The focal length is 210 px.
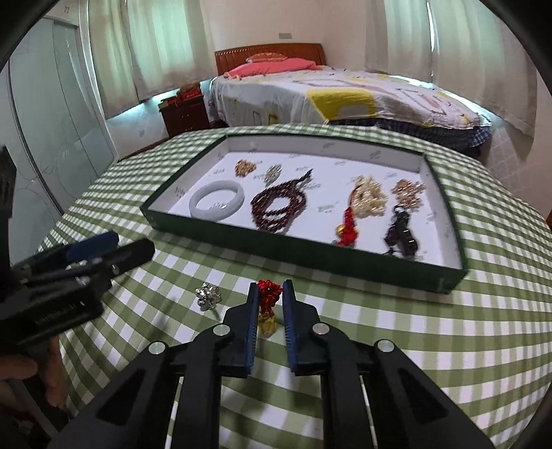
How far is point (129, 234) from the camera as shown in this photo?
0.789 ft

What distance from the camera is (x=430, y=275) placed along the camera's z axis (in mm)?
120

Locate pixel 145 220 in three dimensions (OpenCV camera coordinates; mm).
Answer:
(-170, -23, 254)

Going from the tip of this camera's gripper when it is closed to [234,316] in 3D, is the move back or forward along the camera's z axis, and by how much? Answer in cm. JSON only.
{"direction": "back", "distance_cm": 4.3}

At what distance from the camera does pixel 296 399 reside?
0.10m

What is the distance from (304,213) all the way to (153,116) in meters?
2.52

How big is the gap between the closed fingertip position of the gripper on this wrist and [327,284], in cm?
5.4

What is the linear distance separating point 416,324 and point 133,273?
0.27 m

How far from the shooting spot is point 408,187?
20.8cm

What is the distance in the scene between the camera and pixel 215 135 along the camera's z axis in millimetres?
441

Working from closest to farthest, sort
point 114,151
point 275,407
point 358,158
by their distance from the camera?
point 275,407, point 358,158, point 114,151

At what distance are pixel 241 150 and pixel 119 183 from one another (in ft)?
0.96

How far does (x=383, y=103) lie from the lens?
1.548 feet

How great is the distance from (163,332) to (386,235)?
0.22 m

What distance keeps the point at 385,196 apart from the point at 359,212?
0.04 m

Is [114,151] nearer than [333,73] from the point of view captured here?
No

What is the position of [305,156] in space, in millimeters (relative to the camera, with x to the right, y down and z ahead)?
(55, -123, 304)

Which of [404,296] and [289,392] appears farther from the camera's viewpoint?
[404,296]

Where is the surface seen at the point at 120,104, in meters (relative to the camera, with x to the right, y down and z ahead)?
(-1.604, -1.437, 1.510)

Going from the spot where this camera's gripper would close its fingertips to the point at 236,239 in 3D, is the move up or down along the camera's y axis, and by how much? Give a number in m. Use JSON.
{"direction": "up", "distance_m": 0.035}

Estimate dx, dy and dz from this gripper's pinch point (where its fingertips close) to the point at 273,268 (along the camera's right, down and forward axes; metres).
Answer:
(0.002, -0.010, 0.048)

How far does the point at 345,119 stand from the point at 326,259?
49.9 cm

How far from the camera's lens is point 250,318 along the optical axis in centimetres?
8.4

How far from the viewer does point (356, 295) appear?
14.9 centimetres

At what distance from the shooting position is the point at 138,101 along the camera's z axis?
5.163ft

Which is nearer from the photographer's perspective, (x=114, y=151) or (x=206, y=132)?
(x=206, y=132)

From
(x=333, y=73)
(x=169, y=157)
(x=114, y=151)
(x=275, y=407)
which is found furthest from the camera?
(x=114, y=151)
